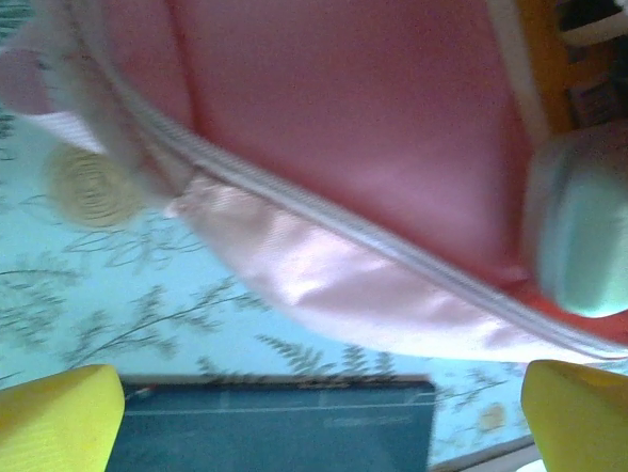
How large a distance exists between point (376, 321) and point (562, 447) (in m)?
0.09

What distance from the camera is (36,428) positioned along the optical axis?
0.07 metres

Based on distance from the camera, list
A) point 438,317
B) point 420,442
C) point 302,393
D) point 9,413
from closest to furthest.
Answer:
1. point 9,413
2. point 438,317
3. point 302,393
4. point 420,442

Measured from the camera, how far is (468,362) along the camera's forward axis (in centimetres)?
24.3

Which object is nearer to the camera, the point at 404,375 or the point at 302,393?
the point at 302,393

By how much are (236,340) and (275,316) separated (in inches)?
0.86

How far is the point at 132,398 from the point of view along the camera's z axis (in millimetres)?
186

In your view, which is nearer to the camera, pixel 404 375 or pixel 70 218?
pixel 70 218

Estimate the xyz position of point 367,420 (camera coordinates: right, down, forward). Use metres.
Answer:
(0.028, 0.096, 0.218)

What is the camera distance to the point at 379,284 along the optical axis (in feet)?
0.53

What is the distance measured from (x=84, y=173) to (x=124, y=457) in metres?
0.12

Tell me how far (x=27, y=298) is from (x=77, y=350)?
30 millimetres

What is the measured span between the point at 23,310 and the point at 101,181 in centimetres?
6.3

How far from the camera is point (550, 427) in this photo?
8.5 centimetres

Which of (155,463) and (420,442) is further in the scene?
(420,442)

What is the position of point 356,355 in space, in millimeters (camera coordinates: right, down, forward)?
(23, 63, 221)

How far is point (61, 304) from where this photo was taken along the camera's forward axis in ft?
0.58

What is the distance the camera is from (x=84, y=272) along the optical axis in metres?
0.18

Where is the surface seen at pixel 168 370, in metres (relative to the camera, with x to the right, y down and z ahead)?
(-0.067, 0.062, 0.194)

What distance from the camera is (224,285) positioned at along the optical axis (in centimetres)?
19.8

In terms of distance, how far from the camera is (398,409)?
22.4 cm

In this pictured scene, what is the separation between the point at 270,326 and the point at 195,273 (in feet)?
0.15

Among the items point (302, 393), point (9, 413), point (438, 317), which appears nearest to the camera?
point (9, 413)
